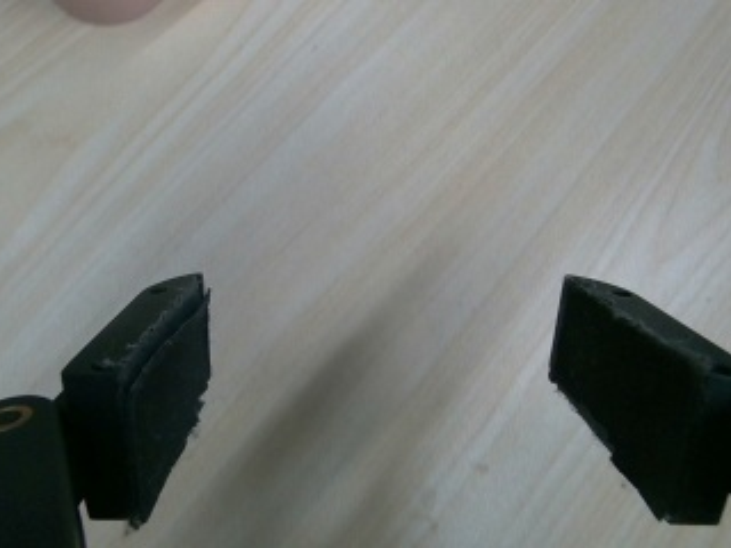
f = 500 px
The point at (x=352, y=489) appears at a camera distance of 6 in.
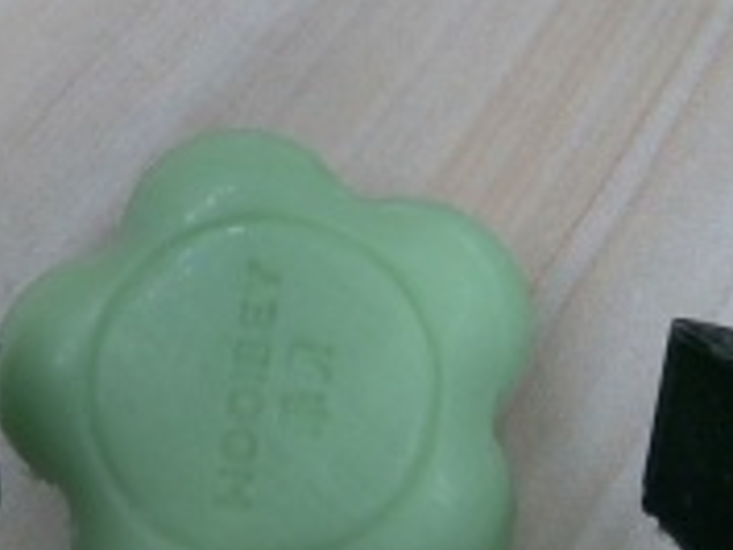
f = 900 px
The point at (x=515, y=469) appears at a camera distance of 5 in.
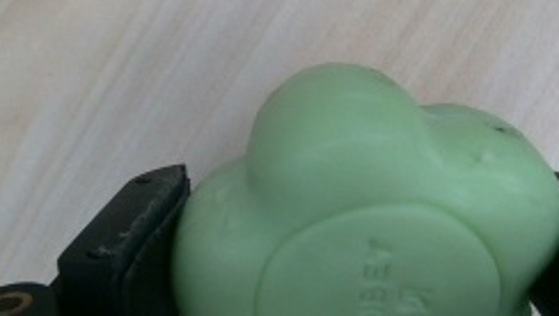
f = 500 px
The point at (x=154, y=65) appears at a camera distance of 6 in.
